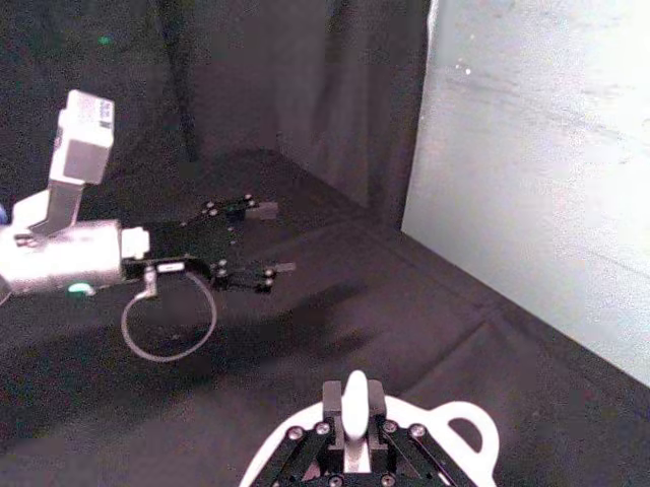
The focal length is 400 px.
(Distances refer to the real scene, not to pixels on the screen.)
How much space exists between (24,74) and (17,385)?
465mm

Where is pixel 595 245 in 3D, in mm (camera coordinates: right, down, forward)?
(466, 1, 681)

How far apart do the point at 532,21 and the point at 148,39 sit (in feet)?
2.04

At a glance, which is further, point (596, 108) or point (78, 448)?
point (596, 108)

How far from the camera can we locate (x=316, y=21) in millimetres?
739

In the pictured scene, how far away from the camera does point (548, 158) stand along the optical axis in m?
0.69

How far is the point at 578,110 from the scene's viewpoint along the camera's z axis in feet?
2.08

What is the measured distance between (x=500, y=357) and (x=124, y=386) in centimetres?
38.1

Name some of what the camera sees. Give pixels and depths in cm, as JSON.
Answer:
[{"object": "spoon", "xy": [355, 399], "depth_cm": 14.0}]

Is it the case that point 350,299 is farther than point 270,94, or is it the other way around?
point 270,94

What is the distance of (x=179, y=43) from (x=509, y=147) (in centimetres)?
61.7

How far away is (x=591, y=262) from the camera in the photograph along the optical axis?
2.280 ft

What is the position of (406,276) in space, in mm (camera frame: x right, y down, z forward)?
(109, 42, 529)

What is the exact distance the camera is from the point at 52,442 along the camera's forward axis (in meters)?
0.33

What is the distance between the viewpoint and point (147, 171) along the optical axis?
2.464 feet

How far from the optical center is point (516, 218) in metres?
0.78

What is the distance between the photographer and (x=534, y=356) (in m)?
0.43

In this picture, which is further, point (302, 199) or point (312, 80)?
point (312, 80)
